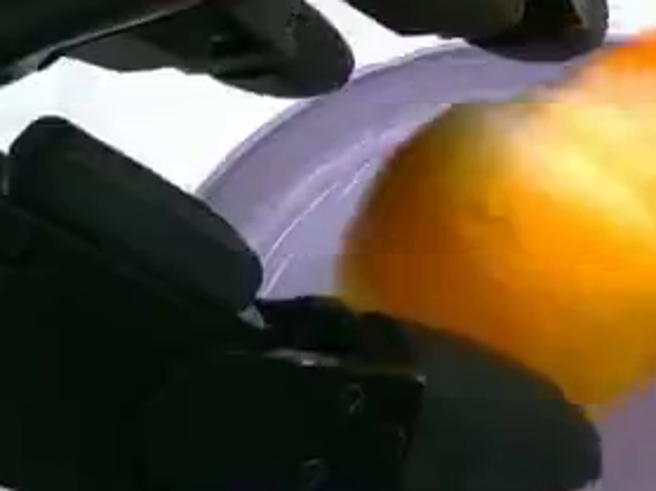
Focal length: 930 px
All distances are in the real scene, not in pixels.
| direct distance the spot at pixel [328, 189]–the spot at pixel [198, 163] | 0.049 m |
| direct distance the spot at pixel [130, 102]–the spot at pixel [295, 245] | 0.094 m |
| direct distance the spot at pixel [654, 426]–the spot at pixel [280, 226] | 0.106 m |
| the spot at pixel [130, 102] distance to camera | 0.306 m |
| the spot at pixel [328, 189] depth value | 0.254 m |
